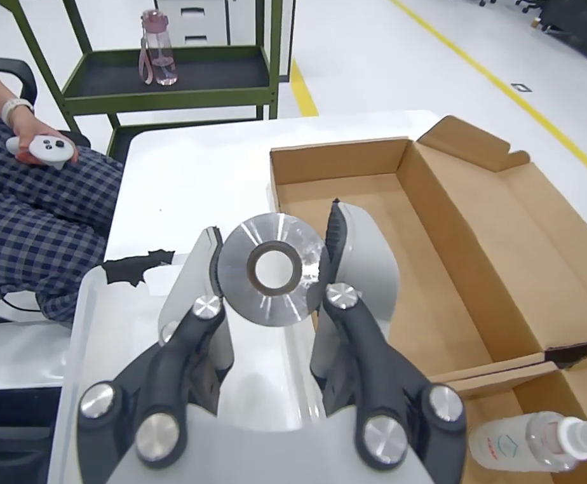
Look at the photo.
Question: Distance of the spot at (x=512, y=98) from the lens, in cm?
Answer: 195.3 centimeters

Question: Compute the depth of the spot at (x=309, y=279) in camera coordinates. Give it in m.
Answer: 0.110 meters

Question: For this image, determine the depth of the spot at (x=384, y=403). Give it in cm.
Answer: 6.6 centimeters

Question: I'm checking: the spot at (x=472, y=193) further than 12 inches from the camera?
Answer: Yep

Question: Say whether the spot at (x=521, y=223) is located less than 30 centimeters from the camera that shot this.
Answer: Nope

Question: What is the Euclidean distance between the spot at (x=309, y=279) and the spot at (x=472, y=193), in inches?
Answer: 15.8 inches

